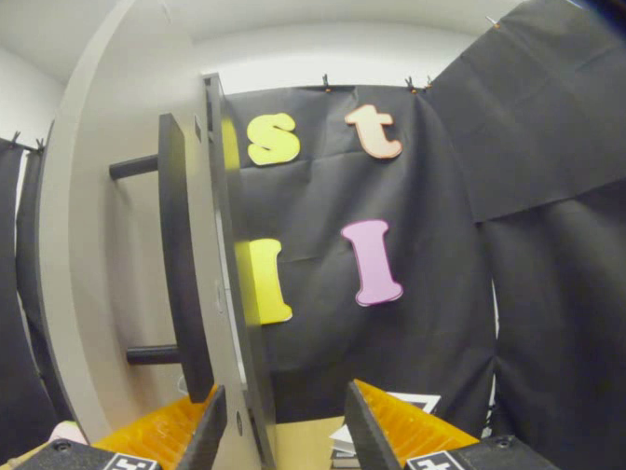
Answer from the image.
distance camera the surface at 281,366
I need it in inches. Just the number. 29.2
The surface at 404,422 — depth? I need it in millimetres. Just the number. 91
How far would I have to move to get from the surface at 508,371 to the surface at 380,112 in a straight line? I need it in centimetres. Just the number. 106.4
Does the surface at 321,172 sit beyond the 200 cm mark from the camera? no
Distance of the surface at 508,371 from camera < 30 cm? no
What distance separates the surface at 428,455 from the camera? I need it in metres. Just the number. 0.061
